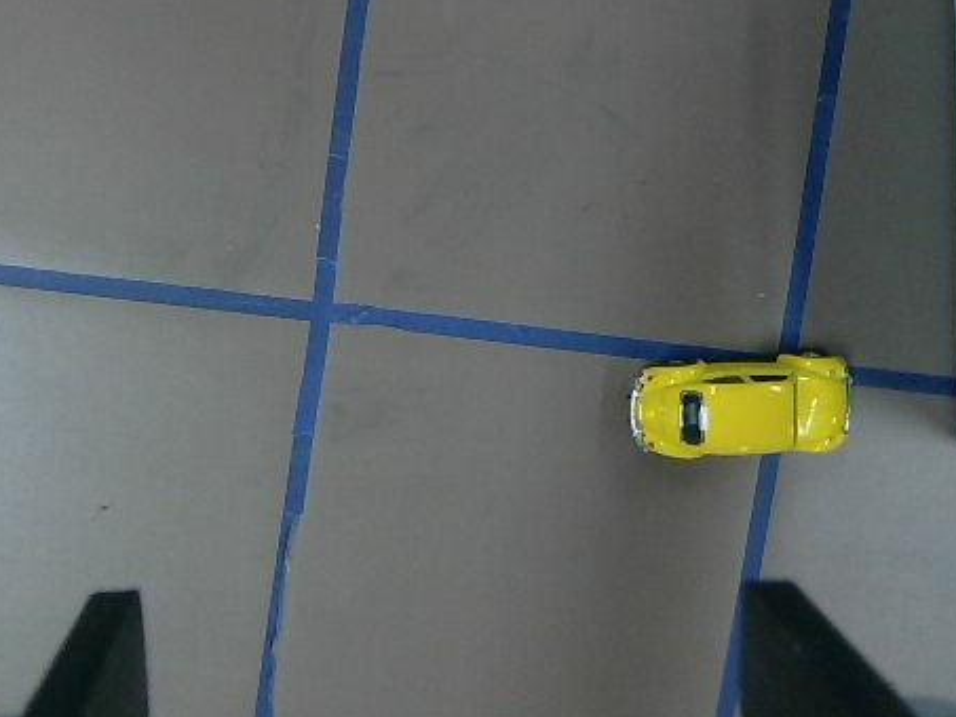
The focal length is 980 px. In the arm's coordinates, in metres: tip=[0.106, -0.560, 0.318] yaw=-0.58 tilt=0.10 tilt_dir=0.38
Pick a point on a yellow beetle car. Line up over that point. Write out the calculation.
Yellow beetle car: pixel (699, 410)
Going straight down, the gripper lands at: (351, 352)
Error right in the image ≈ 0.163 m
Error up in the image ≈ -0.027 m
Image right, in the arm's axes = (cos(yaw), sin(yaw)) = (cos(-0.58), sin(-0.58)) = (0.836, -0.548)
Image up, in the arm's axes = (-sin(yaw), cos(yaw)) = (0.548, 0.836)
Move = error right * image right + error up * image up = 0.163 * (0.836, -0.548) + (-0.027) * (0.548, 0.836) = (0.121, -0.112) m
Target = tip + move = (0.106, -0.560) + (0.121, -0.112) = (0.227, -0.672) m
Length of the move = sqrt(0.121^2 + (-0.112)^2) = 0.165 m
Lined up to begin with (within 0.02 m)? 0.165 >= 0.02, so no
